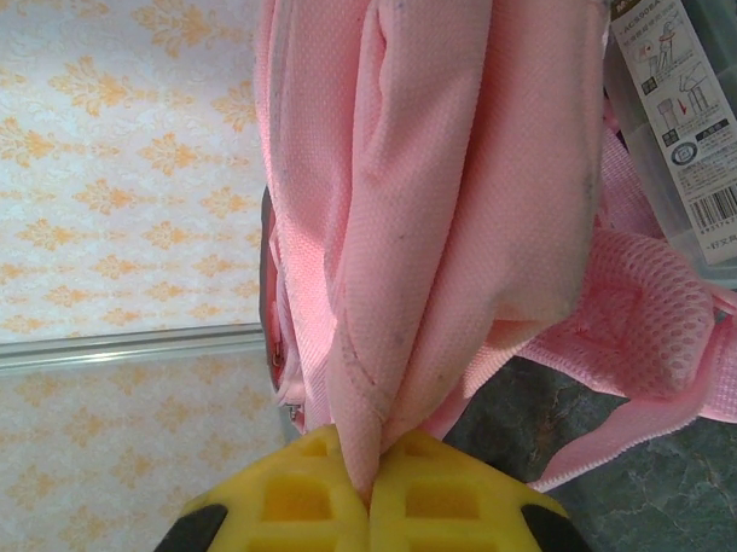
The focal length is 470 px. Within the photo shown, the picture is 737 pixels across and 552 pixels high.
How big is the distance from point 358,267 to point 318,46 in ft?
0.124

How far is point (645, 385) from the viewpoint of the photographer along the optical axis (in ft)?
0.355

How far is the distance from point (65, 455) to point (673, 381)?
2.665ft

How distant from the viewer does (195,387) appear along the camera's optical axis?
80.2 centimetres

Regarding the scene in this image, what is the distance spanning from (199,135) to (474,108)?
445mm

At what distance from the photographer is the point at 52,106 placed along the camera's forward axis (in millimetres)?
396

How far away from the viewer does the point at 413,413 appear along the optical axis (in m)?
0.075

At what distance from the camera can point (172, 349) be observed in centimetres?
80.3

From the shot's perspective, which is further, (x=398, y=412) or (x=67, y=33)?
(x=67, y=33)

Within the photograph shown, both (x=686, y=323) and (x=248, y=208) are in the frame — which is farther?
(x=248, y=208)

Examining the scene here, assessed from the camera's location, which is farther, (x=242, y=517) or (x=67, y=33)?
(x=67, y=33)

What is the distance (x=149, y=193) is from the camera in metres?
0.516

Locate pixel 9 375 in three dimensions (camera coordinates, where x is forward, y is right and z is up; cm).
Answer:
(71.3, -54.4, -15.0)

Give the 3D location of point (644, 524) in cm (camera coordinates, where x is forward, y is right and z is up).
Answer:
(20.3, 12.0, -10.9)

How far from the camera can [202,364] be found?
82.6 centimetres

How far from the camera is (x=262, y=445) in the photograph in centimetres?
79.6

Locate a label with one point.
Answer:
(694, 123)

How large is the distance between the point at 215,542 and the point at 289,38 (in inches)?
2.95
